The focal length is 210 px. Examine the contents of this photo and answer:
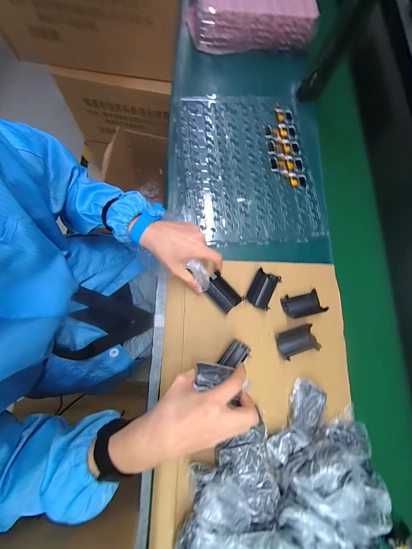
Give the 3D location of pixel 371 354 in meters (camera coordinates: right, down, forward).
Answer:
(0.778, 0.375, 0.966)

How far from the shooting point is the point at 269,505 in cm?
29.5

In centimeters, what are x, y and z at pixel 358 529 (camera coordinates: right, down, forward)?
(22.2, 37.2, 29.9)

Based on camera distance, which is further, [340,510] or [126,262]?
[126,262]

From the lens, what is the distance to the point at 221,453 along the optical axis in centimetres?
31.8

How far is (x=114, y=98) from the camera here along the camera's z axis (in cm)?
75.3

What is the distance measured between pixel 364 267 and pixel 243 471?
94.3cm

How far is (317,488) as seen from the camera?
283mm

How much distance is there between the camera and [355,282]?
96.0 centimetres

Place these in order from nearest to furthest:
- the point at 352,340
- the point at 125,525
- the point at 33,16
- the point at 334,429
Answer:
the point at 125,525 → the point at 334,429 → the point at 33,16 → the point at 352,340

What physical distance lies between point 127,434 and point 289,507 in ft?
0.826

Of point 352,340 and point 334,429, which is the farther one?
point 352,340

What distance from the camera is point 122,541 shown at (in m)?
0.264

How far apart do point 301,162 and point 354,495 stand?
591 mm

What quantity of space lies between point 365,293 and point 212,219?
0.933 metres

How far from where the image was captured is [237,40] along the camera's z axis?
52.6 centimetres

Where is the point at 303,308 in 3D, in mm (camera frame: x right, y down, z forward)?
(183, 64, 385)

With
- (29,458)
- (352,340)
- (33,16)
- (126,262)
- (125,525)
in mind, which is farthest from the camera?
(352,340)

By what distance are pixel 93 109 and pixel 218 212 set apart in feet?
2.546

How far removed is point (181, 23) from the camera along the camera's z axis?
0.554 m

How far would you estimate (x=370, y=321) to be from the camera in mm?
969

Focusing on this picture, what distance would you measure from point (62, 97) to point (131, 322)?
33.63 inches
